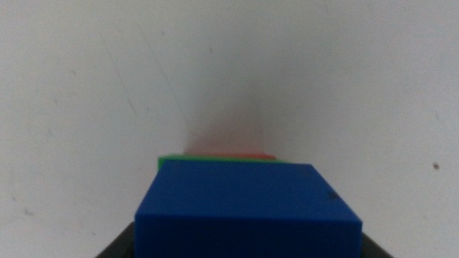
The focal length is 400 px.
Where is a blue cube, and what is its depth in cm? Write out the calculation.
Position in the image: (247, 226)
Opposite edges: (135, 235), (360, 235)
Size in pixels = 360 − 135 = 225 px
True size ≈ 5.6 cm
Distance = focal length × true size / size in pixels = 400 × 5.6 / 225 = 10.0 cm
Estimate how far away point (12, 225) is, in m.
0.236
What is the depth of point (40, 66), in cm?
24.0
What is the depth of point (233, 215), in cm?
10.1
